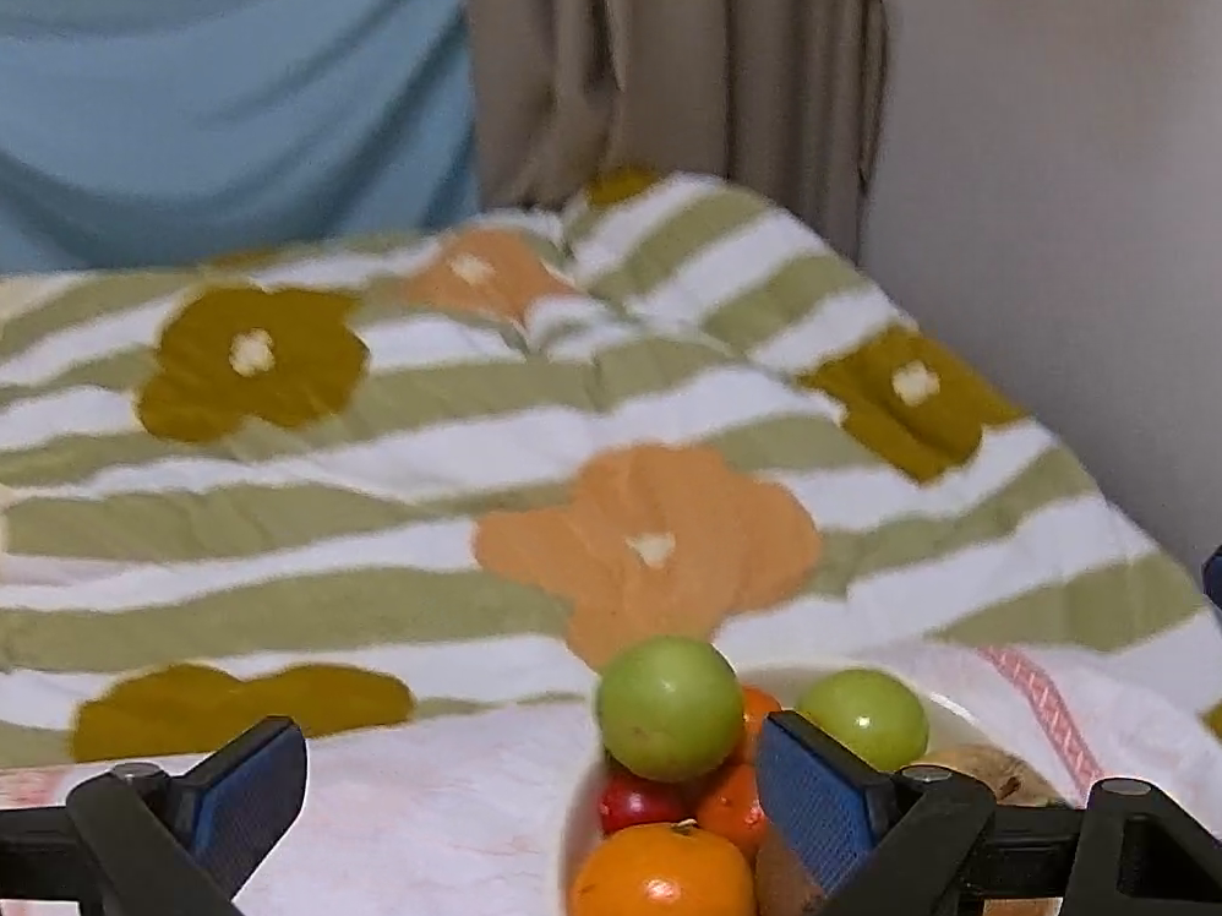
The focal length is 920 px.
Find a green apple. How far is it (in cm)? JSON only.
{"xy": [671, 698], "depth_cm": 30.1}
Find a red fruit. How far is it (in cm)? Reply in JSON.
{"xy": [631, 797], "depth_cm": 31.7}
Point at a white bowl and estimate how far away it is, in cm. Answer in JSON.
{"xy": [780, 687], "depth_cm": 35.9}
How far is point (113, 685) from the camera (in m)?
0.64
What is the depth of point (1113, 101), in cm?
80.5
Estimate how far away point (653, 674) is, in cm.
30.5
